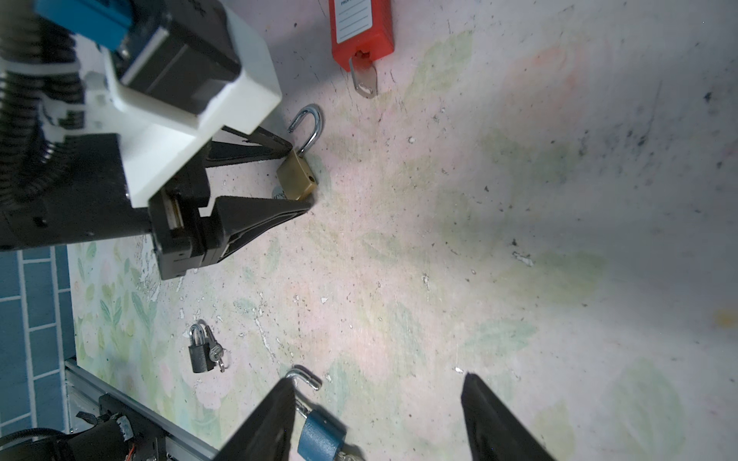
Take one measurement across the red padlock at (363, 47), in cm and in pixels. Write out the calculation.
Real size ≈ 4.2 cm
Opposite edges: (331, 49), (393, 46)
Size in pixels = sqrt((393 - 331)^2 + (49 - 46)^2) = 62 px
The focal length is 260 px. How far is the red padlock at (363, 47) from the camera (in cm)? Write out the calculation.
Distance = focal length * real size / size in pixels = 260 * 4.2 / 62 = 17.6 cm
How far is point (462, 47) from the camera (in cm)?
15.9
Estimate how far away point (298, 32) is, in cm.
21.6
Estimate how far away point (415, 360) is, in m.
0.184
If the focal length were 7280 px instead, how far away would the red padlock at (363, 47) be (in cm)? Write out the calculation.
Distance = focal length * real size / size in pixels = 7280 * 4.2 / 62 = 493.2 cm
